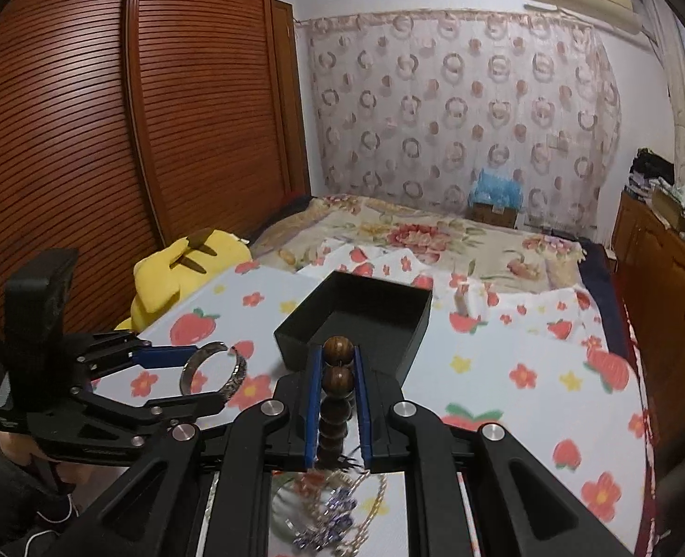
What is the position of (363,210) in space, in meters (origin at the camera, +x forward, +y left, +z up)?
(1.402, -0.107, 0.335)

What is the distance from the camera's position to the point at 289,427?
0.074 meters

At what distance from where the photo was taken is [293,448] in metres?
0.067

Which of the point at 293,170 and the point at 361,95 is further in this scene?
the point at 361,95

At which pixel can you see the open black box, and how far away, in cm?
(358, 326), 35.8 cm

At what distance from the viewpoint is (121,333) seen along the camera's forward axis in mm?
192

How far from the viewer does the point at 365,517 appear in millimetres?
168

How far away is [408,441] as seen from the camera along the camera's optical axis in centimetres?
7.0

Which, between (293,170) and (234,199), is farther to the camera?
(293,170)

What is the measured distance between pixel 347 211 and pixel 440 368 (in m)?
1.174

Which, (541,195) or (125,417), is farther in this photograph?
(541,195)

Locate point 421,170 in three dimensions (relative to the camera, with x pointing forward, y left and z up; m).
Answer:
(1.962, -0.582, 0.796)

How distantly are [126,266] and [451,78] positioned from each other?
6.851 feet

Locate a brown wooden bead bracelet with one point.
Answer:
(336, 385)

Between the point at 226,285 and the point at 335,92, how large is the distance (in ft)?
6.714

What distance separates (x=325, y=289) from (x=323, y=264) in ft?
1.902

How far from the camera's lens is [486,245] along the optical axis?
1096 mm

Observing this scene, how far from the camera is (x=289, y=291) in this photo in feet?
1.441

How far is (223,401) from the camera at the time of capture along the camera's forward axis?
17.1cm
